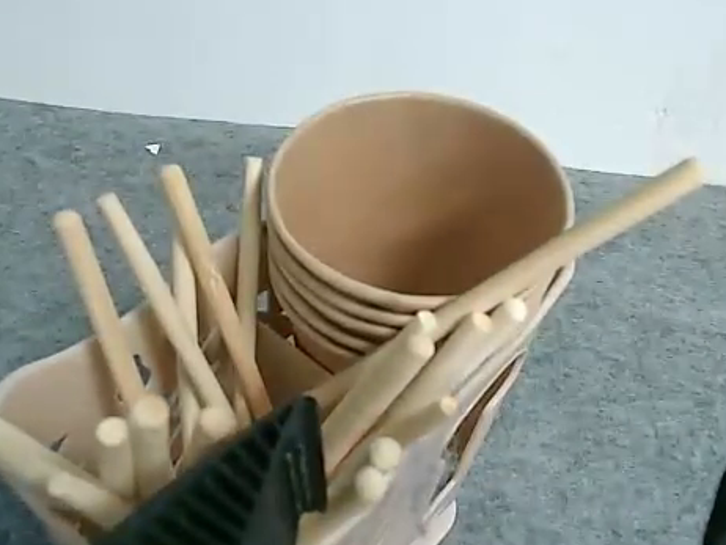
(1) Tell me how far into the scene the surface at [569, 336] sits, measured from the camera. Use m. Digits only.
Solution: 0.349
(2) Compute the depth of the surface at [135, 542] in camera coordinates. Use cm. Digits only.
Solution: 8.8
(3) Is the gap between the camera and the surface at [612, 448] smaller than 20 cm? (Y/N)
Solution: N.
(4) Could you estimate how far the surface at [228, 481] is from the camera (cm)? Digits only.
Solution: 9.9
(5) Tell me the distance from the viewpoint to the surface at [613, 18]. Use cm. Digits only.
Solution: 46.1
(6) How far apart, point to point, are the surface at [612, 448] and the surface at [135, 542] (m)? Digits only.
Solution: 0.264
